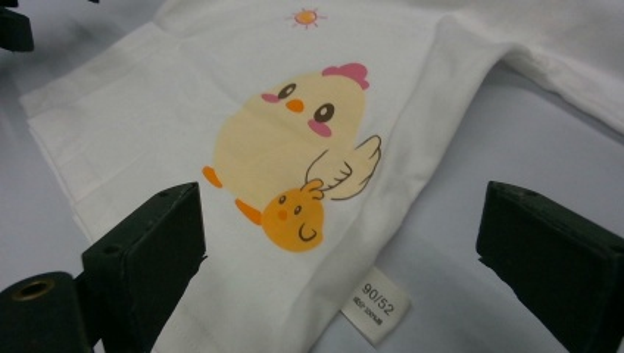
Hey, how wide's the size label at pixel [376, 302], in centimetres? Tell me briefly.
The true width of the size label at pixel [376, 302] is 1.8cm.
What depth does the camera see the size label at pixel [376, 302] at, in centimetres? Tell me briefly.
Seen from the camera, the size label at pixel [376, 302] lies at a depth of 11.8cm.
